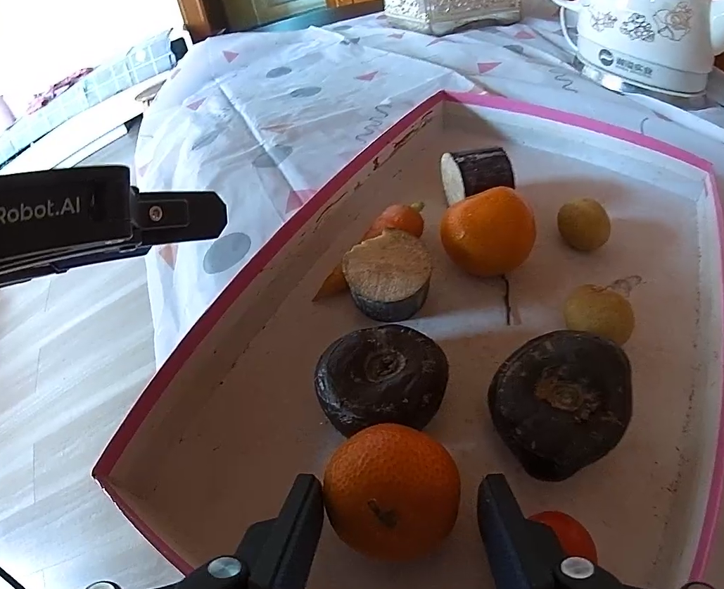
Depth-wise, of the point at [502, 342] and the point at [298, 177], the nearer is the point at [502, 342].
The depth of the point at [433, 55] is 0.426 m.
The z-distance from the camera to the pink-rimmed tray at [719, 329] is 0.129 m.
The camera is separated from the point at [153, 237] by 0.135 m.
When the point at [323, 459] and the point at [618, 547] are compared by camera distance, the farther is the point at [323, 459].
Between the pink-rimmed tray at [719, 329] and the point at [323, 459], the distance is 0.164 m.
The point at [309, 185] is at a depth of 0.265 m.
